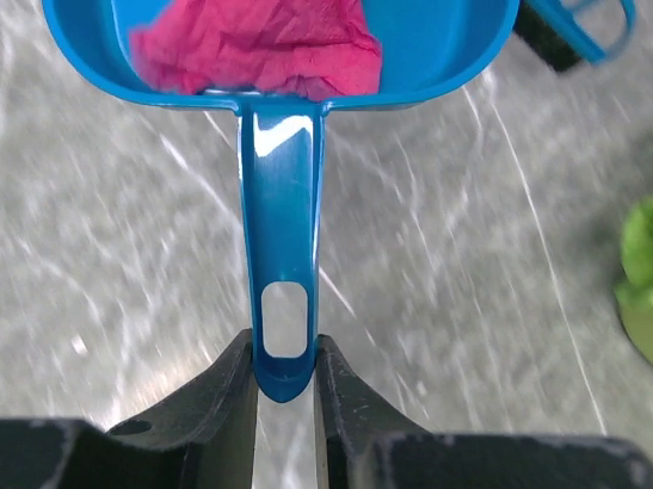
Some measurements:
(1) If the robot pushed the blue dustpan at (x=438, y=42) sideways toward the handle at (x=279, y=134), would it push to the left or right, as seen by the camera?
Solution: left
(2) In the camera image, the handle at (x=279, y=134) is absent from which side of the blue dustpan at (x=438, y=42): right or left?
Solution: right
